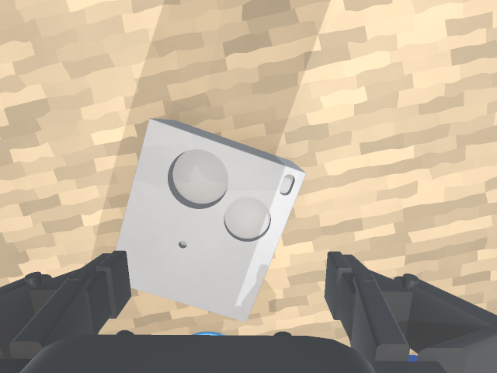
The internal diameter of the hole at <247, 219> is 3.9 centimetres.
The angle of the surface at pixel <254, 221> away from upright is 90°.
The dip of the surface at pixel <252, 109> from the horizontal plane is 0°.
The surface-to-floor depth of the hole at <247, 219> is 0.6 centimetres.
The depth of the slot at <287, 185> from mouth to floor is 0.8 centimetres.
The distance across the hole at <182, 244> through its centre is 0.7 centimetres.
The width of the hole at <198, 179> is 4.9 centimetres.
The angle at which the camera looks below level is 77°.
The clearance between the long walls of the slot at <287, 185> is 0.9 centimetres.
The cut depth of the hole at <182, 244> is 0.6 centimetres.
